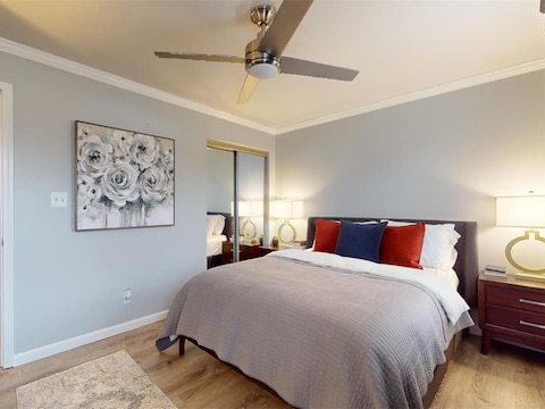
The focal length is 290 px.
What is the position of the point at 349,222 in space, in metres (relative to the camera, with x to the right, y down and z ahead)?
(0.78, 0.19, 3.17)

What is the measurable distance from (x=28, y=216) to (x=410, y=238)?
3105 mm

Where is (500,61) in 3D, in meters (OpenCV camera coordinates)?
(1.84, -1.17, 2.60)

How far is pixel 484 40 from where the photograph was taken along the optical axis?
2.26m

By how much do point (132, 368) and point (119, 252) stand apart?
40.4 inches

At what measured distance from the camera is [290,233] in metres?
4.24

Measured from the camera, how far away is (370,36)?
2.11m

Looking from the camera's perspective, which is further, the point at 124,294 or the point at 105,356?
the point at 124,294

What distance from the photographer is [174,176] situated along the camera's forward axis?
3.01 m

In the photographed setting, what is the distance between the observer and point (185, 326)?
6.78ft

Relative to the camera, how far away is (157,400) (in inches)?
67.6

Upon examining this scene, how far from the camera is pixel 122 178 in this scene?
253 centimetres

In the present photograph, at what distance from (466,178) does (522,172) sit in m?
0.38

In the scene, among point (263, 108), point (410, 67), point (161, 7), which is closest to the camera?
point (161, 7)

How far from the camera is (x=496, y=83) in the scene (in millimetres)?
2789

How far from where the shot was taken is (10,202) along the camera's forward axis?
1935mm

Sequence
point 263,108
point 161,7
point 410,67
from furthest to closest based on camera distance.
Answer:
point 263,108 > point 410,67 > point 161,7

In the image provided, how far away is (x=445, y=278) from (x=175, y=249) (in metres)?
2.50

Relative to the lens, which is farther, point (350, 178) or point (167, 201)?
point (350, 178)

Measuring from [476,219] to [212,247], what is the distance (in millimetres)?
2742

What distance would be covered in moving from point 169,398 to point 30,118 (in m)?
2.26

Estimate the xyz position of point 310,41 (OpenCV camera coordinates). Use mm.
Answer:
(254, -1163, 2107)
